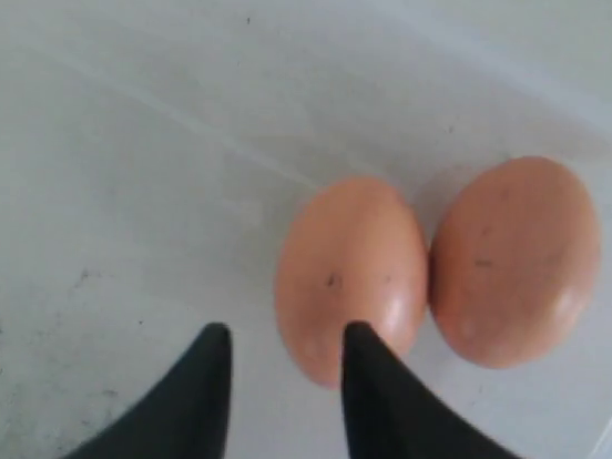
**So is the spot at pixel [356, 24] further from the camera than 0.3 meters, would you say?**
no

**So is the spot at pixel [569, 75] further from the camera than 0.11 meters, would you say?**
yes

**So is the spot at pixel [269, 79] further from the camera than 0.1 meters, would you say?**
yes

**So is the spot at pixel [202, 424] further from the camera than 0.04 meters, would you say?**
yes

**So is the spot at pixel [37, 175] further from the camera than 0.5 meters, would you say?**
no

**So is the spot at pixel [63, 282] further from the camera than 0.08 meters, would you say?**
yes

